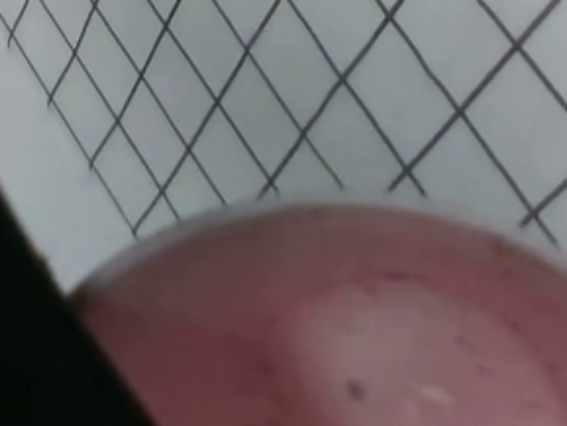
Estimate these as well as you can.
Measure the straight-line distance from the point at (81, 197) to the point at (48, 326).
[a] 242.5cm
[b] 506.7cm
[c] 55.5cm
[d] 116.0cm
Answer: c
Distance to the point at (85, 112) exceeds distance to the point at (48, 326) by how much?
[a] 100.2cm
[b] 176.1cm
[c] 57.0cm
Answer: c
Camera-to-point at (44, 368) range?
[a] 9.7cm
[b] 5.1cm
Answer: a
